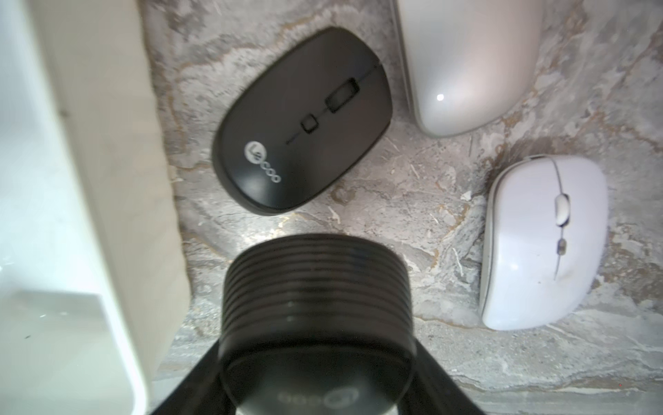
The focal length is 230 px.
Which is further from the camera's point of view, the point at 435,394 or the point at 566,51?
the point at 566,51

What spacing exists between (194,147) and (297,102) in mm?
71

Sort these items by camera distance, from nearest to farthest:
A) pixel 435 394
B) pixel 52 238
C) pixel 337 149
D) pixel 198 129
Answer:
pixel 435 394 → pixel 337 149 → pixel 198 129 → pixel 52 238

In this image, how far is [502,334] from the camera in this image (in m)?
0.18

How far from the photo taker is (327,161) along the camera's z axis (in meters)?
0.11

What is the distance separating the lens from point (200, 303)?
17.2 cm

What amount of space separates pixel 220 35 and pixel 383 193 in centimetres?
11.8

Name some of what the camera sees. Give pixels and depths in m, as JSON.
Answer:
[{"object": "loose black mouse", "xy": [301, 122], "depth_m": 0.104}]

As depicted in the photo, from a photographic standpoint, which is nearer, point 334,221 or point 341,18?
point 341,18

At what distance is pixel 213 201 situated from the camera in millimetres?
146

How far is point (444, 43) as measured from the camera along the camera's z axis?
3.87 inches

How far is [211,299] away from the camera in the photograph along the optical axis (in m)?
0.17

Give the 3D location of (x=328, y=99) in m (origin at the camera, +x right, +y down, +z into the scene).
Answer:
(0.005, -0.044, 0.104)

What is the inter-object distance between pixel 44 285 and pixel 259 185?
7.63 inches

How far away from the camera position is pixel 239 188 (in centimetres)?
11.1

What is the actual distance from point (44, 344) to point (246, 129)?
185mm

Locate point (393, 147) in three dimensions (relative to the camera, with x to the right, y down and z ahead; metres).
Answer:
(0.043, -0.031, 0.134)

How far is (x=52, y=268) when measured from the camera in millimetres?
163
